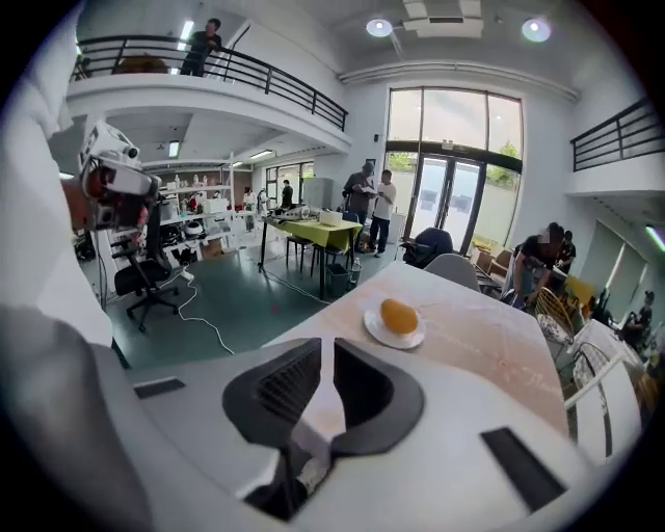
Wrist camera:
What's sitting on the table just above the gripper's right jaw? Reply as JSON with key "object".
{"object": "yellow-orange rounded item, like a bread roll or fruit, on a white plate"}
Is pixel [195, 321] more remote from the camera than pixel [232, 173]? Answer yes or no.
No
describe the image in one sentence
A wide-angle gripper camera view of a bright, high-ceilinged workspace with several people around, desks, and a table in front of the gripper.
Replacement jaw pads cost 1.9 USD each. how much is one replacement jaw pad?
1.9 USD
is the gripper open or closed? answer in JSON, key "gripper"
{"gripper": "open"}
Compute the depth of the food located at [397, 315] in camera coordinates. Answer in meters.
0.32 m
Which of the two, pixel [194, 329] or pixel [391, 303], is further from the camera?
Pixel [194, 329]
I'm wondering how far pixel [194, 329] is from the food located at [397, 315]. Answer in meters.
1.59 m
